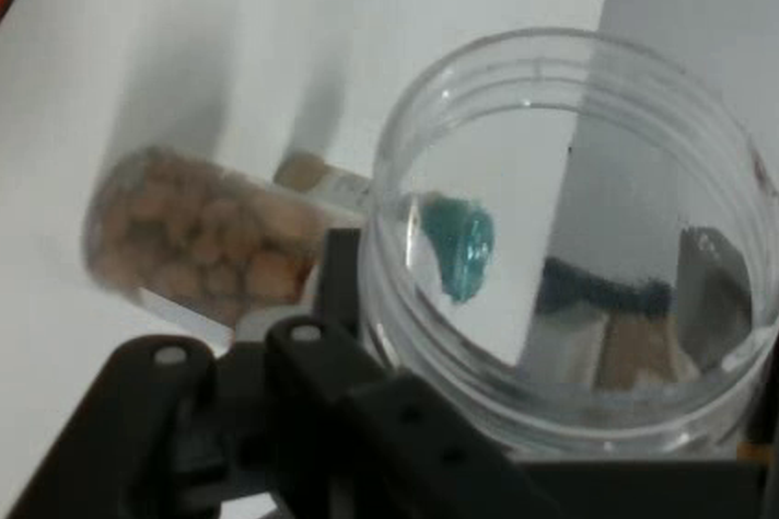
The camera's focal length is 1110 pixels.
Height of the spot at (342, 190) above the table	3.8 cm.
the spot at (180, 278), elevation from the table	5.1 cm.
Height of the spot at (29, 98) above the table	0.0 cm.
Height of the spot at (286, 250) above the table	8.8 cm.
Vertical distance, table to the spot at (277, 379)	22.5 cm.
